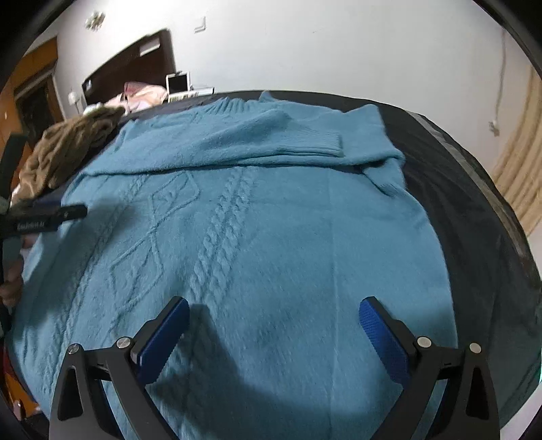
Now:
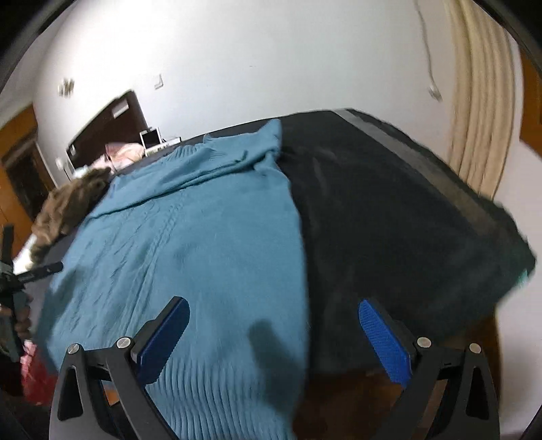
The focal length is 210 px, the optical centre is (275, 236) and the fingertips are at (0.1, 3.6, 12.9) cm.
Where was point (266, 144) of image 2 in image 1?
[376, 141]
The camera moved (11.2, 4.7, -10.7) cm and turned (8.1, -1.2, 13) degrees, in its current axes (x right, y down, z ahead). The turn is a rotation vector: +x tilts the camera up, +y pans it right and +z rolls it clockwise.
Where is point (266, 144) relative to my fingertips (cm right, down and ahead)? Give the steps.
Same point in image 1: (376, 141)
Lens distortion: too large to triangulate
Depth by eye: about 32.2 cm
Right of the camera: about -1.6 cm
Down from the camera: about -15.1 cm
Offset = (right, down, depth) - fingertips = (-1.6, -15.1, 32.2) - (0.1, 3.6, 12.9) = (-1.7, -18.7, 19.3) cm
Would closing now pinch that exact spot? no
